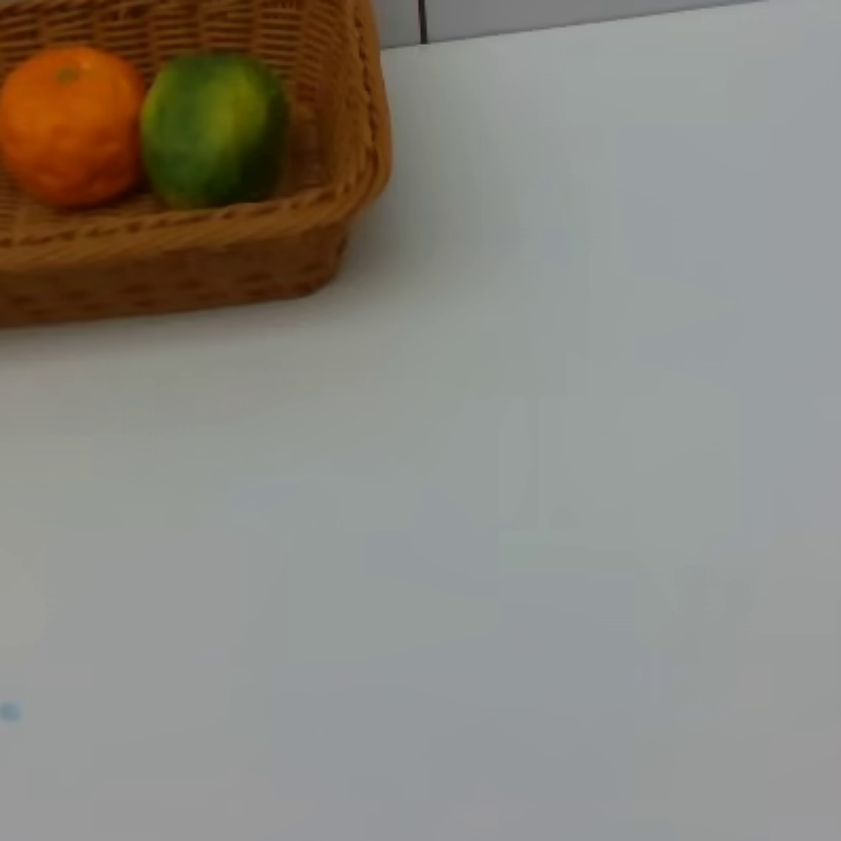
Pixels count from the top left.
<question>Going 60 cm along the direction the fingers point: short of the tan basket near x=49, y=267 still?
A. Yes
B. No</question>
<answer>B. No</answer>
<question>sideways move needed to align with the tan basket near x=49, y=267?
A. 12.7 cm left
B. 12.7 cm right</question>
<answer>A. 12.7 cm left</answer>
